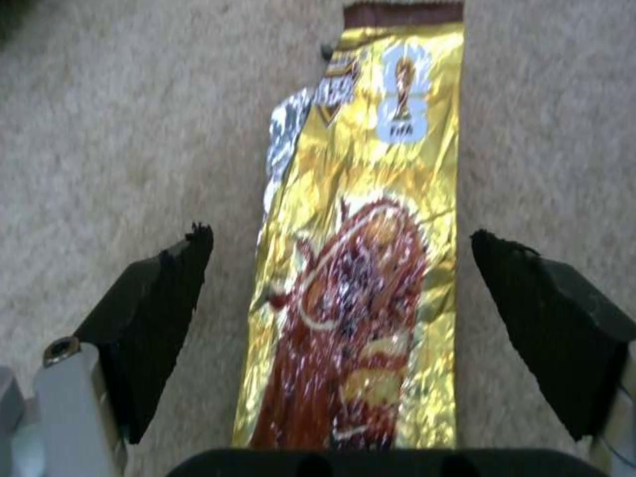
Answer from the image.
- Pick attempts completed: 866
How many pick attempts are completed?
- 866 pick attempts have been completed.
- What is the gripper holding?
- The gripper isn't holding anything.
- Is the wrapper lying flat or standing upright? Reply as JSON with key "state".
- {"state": "lying flat"}
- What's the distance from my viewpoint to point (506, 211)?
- 14 cm.
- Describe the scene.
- A shiny gold and brown wrapper with a FIFA trophy logo lies on a plain greyish-beige surface. Its silver inside shows along the left edge. The two black fingers of an open gripper are on either side of it.
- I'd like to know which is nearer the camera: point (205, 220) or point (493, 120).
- Point (205, 220).
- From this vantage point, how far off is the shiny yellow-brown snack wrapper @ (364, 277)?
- 12 cm.
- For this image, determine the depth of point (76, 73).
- 15 cm.
